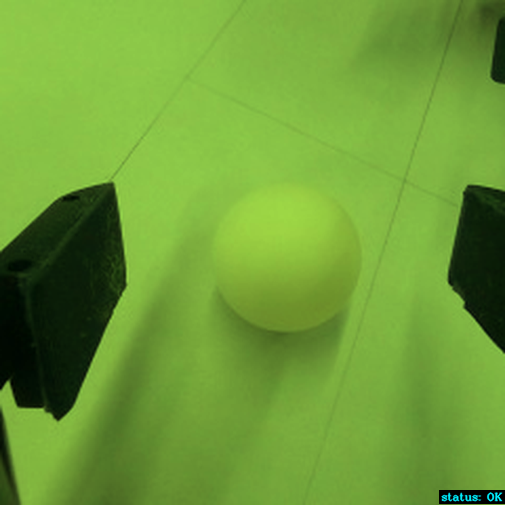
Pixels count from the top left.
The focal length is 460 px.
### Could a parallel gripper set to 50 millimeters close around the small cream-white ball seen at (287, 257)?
Yes.

